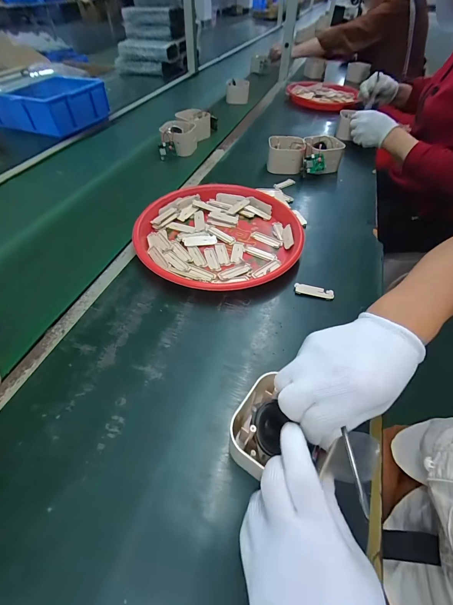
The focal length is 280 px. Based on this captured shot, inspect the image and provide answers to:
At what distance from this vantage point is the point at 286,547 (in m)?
0.186

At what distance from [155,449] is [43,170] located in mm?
722

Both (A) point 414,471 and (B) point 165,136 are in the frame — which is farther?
(B) point 165,136

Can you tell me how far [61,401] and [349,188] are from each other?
0.713 m

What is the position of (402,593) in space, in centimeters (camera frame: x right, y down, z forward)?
(17.8, 29.5, 28.6)

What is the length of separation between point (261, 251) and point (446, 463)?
36.6 cm

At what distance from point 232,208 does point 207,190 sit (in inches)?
2.71

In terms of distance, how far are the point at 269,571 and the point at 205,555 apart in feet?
0.312

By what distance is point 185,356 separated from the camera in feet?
1.213

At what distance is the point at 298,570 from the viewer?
18.0cm

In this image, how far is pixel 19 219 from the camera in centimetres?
71.0

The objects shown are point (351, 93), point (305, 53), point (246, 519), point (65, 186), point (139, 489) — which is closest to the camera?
point (246, 519)

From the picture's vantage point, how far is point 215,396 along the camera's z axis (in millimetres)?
339

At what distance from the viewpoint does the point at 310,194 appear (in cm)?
64.4

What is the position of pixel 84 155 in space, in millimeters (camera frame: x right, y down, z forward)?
(-386, -397, 766)

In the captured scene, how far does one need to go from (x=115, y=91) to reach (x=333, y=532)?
1.797m

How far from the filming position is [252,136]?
855mm

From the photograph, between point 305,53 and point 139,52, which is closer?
point 139,52

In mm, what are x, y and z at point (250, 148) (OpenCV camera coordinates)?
(71, -463, 851)

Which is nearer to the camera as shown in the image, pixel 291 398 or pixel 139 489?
pixel 291 398

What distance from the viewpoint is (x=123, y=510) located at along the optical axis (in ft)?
0.871

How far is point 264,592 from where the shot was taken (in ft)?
0.593

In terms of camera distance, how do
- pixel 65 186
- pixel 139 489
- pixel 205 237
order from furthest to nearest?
pixel 65 186, pixel 205 237, pixel 139 489
